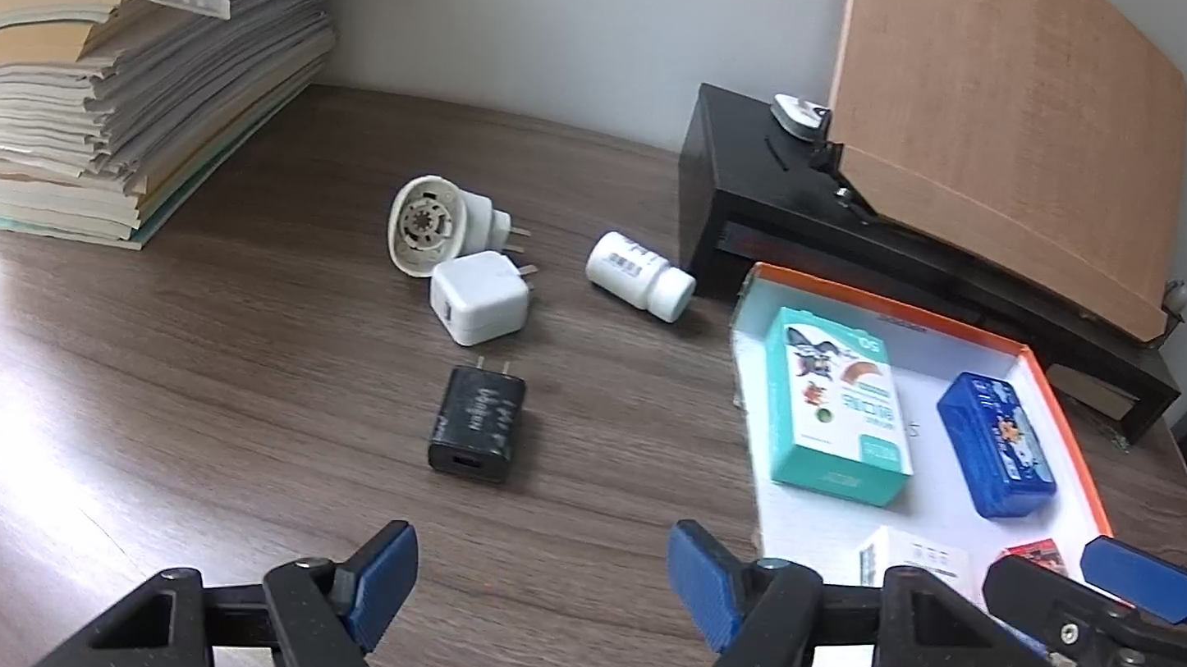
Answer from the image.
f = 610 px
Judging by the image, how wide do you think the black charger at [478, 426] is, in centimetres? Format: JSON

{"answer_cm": 3}

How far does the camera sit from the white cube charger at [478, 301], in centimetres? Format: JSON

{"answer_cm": 30}

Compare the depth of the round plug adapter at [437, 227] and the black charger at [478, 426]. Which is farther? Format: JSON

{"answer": "round plug adapter"}

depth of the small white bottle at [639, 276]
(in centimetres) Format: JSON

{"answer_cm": 33}

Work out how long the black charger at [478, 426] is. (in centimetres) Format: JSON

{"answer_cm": 5}

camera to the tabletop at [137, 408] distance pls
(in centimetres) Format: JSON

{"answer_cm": 25}

